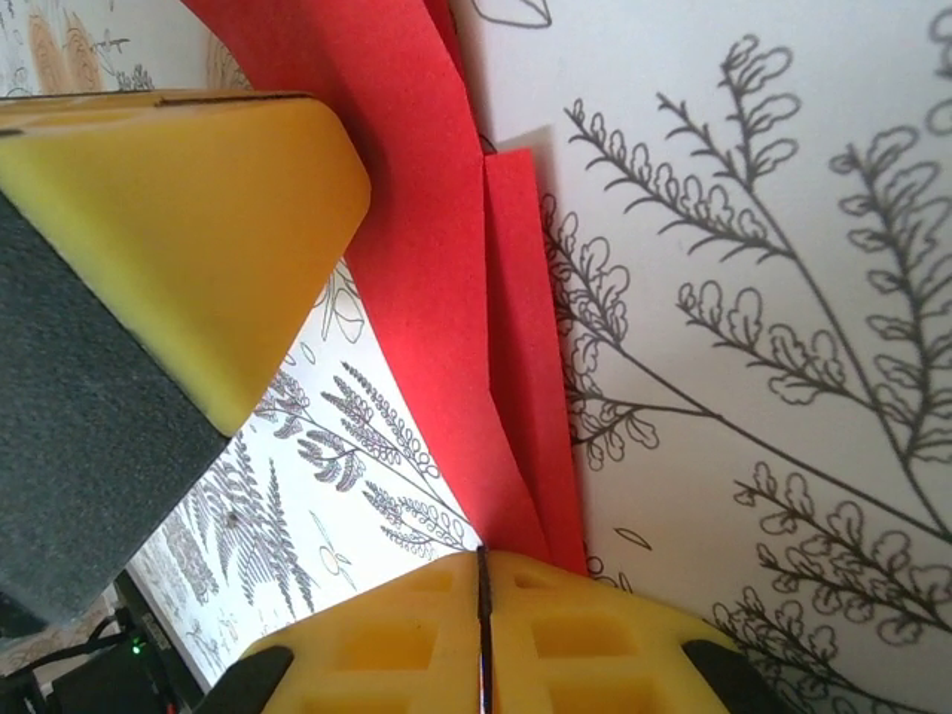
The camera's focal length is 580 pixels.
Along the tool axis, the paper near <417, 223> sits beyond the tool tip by 0.4 inches.
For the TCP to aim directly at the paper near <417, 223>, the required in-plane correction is 0.4 inches to the left and 2.1 inches up.
